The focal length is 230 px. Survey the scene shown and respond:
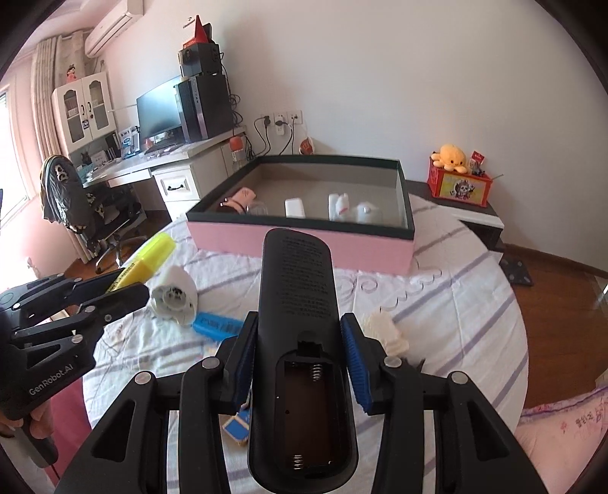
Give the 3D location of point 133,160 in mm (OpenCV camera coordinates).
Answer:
(-1184, -710, 1247)

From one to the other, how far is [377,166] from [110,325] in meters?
0.487

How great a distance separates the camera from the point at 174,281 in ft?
0.677

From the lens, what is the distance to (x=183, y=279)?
219mm

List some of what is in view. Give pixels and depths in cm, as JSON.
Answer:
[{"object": "blue marker", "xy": [217, 325], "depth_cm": 20.0}, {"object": "desk", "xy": [182, 156], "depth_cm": 91.0}, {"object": "yellow plush toy", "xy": [452, 156], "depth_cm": 86.6}, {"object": "white plug", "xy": [175, 295], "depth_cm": 21.1}, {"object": "white brick model", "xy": [388, 334], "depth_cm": 16.2}, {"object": "black remote", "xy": [300, 334], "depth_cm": 10.1}]

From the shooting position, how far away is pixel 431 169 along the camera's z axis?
1075 millimetres

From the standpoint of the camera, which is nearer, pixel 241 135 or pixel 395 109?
pixel 395 109

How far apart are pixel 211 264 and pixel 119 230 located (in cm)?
190.2

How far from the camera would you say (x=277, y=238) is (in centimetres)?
14.6

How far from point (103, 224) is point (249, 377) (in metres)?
1.885

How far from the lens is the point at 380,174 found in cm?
39.4

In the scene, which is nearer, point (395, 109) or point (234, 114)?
point (395, 109)

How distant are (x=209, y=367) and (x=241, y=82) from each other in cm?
152.4

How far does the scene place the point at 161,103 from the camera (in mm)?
1112

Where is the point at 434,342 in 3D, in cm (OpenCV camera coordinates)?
(11.8, 7.2, 17.1)

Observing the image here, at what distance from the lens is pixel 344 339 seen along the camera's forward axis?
10.3 centimetres

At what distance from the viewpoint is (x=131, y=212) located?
145.0 centimetres

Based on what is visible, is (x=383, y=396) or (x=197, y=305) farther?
(x=197, y=305)
